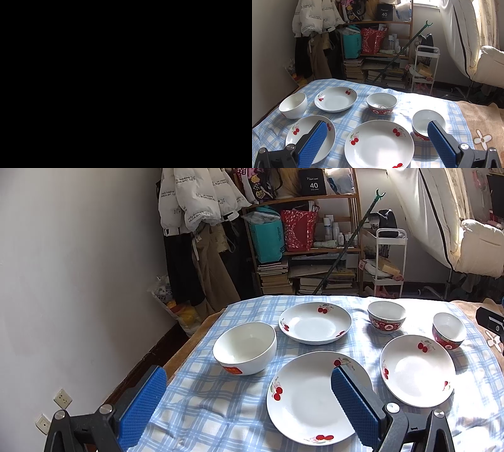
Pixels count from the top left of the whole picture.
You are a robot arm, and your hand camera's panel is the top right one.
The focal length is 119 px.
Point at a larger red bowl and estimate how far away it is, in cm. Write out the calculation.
Pixel: (381, 103)
Endpoints: (367, 103), (396, 103)
Apparent span = 396 - 367 = 29 px
Actual span ≈ 11.0 cm
Distance from the camera = focal length · actual span / apparent span = 119 · 11.0 / 29 = 45.1 cm
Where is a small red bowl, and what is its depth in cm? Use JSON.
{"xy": [424, 123], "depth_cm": 36.4}
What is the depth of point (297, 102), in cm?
42.8
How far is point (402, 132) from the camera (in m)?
0.329
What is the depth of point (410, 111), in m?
0.434
